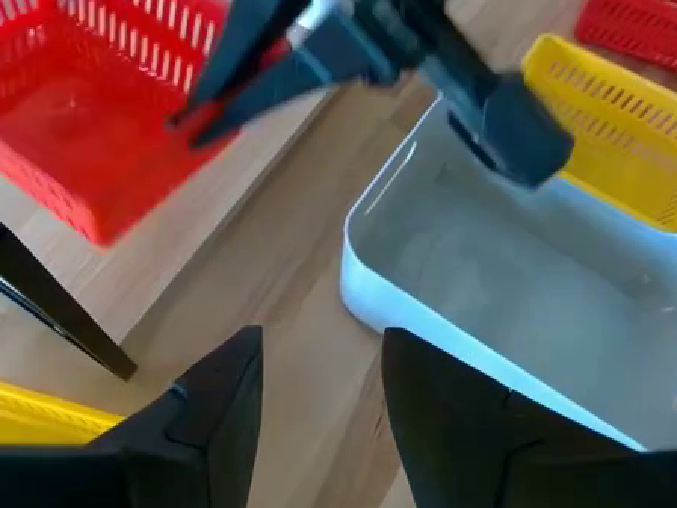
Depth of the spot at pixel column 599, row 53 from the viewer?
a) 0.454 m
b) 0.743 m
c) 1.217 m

a) 0.454 m

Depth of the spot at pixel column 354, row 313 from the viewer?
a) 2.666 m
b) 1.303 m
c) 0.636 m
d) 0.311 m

d) 0.311 m

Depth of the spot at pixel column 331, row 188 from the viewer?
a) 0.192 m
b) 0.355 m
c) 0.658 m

b) 0.355 m

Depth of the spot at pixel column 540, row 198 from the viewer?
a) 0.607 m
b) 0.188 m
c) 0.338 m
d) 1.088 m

c) 0.338 m

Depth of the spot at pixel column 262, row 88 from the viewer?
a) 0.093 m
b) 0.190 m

b) 0.190 m

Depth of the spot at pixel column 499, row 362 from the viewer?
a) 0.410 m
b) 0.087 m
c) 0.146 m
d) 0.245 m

d) 0.245 m

